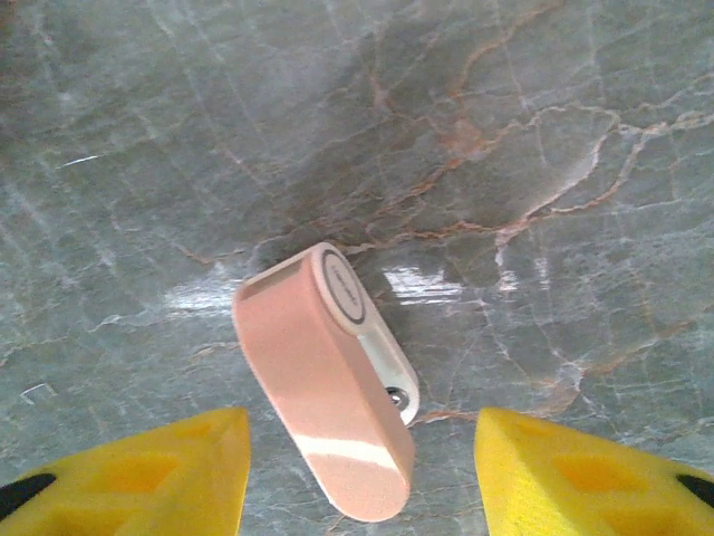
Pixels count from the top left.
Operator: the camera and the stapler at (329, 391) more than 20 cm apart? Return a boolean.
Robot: False
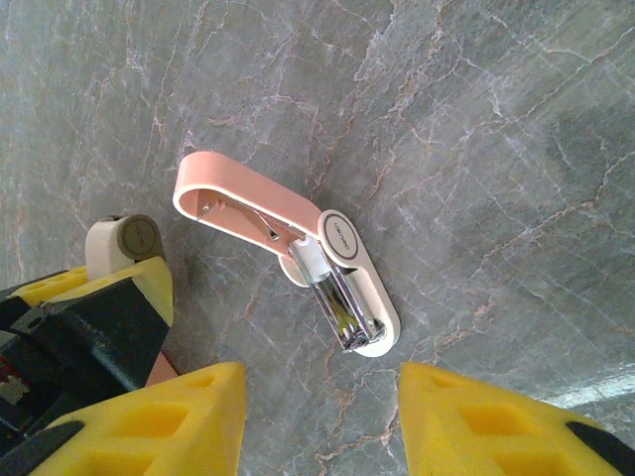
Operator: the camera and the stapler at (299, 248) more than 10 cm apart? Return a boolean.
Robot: True
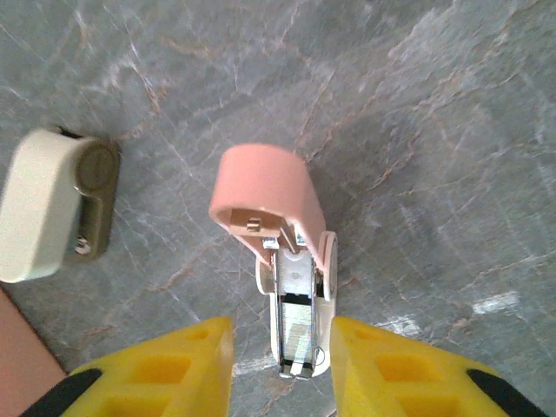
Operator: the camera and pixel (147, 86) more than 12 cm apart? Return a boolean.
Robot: True
